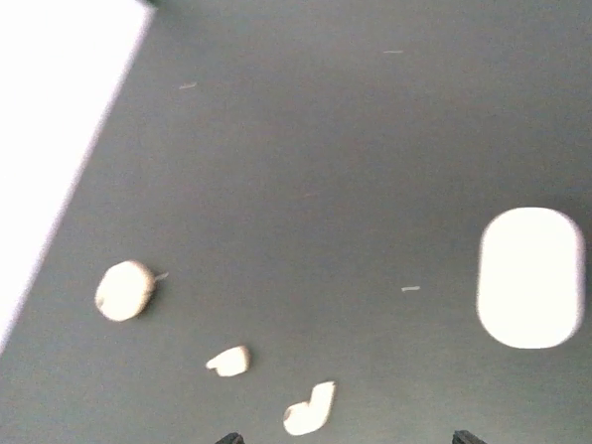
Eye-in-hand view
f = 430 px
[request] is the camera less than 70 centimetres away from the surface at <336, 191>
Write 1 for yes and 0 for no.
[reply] 1
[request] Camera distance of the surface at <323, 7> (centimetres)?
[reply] 39.3 centimetres
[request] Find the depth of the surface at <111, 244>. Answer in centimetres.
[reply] 48.4 centimetres
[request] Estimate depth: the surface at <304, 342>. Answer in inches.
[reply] 11.1 inches
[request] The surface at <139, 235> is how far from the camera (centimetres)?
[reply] 45.3 centimetres
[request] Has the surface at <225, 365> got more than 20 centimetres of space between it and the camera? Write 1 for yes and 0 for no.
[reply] 1
